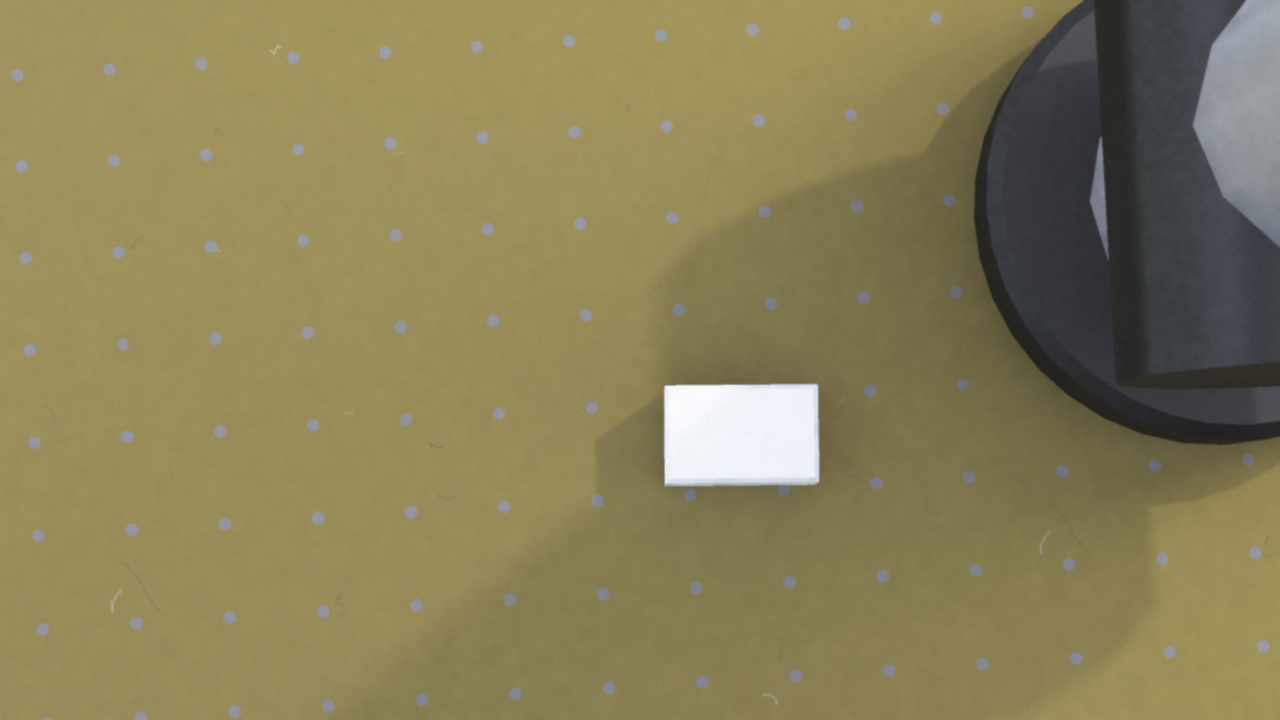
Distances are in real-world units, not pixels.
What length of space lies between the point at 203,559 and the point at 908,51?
9.58 inches

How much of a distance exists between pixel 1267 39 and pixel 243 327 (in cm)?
31.8

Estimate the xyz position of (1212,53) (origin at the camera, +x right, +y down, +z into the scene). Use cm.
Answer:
(12.6, -6.8, 59.5)

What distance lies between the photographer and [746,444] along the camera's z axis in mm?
725

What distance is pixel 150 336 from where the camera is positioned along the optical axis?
75.5 centimetres

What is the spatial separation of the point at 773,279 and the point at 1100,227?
0.094 metres

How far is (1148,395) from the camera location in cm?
71.8

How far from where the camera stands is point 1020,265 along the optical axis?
0.721 metres

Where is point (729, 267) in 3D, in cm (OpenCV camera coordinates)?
(2.5, -2.6, 75.6)

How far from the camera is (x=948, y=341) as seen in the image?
0.755 metres

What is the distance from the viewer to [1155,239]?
608 mm

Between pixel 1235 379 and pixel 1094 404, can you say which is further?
pixel 1094 404

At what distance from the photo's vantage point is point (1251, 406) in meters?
0.718

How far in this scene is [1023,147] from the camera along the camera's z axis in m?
0.723

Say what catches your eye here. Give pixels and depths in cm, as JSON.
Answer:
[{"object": "block", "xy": [741, 435], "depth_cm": 72.6}]

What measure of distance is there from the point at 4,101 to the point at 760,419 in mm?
232

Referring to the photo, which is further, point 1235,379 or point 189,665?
point 189,665

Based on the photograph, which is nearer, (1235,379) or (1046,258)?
(1235,379)
